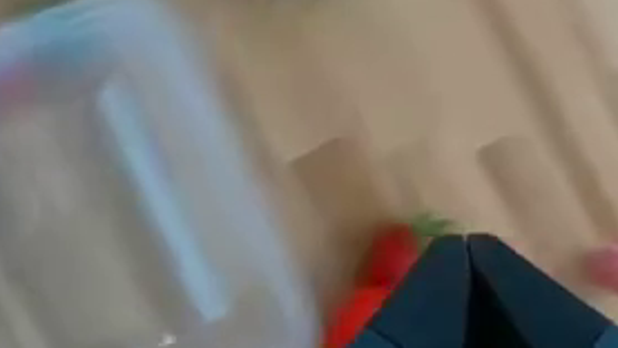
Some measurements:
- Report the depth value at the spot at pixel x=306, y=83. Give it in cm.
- It's about 36.6 cm away.
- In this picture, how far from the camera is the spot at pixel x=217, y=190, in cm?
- Close to 35.6 cm.
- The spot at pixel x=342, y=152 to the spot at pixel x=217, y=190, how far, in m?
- Just about 0.064 m.
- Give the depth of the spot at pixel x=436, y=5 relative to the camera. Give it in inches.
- The camera is 14.9 in from the spot at pixel x=436, y=5.
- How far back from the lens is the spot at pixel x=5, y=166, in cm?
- It's 33.9 cm away.
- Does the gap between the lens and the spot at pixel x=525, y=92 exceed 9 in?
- yes
